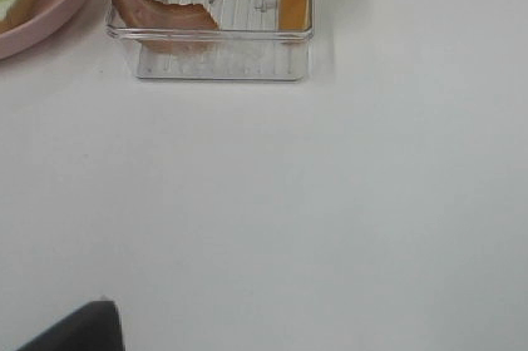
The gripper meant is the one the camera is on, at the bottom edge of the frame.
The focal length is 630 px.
Operator: the bacon relative to the jaws, all three axes please
No need to be exact.
Robot: It's 138 millimeters to the left, 21 millimeters up and 343 millimeters forward.
